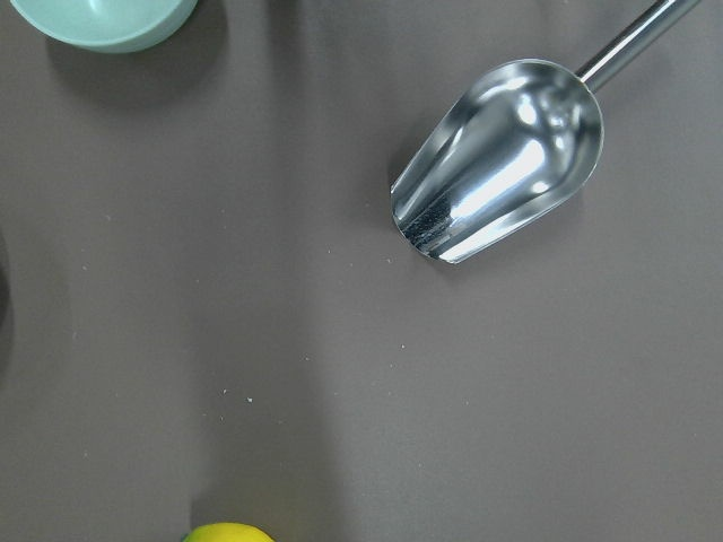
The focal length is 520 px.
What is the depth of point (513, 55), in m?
0.377
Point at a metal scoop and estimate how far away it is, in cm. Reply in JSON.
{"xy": [497, 159], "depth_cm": 35.1}
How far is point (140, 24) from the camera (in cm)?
37.5
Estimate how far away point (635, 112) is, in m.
0.374
